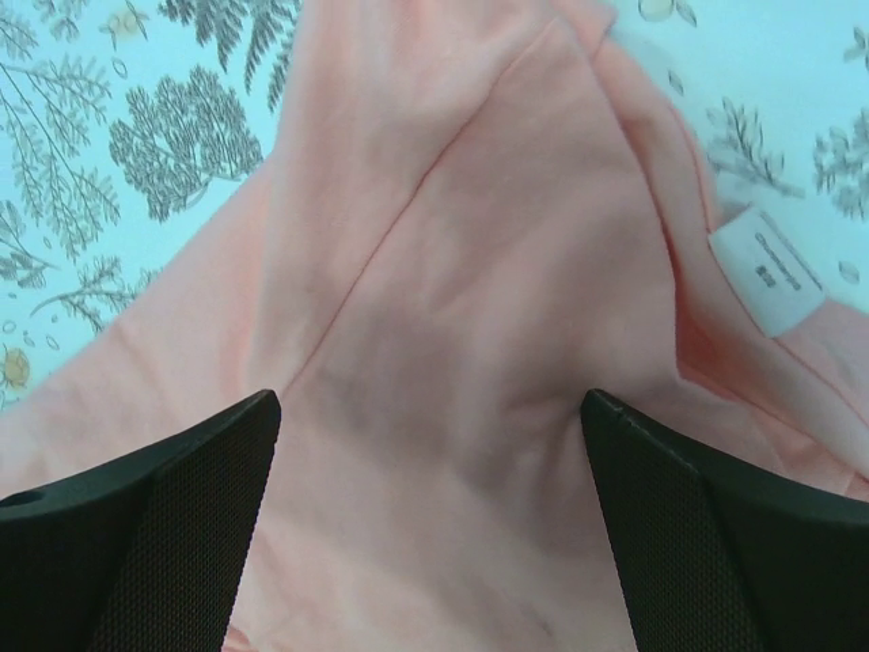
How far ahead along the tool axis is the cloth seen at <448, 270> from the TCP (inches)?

1.3

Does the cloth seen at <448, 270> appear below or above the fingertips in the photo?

above

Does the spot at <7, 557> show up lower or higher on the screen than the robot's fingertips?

lower

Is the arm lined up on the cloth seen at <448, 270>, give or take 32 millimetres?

yes

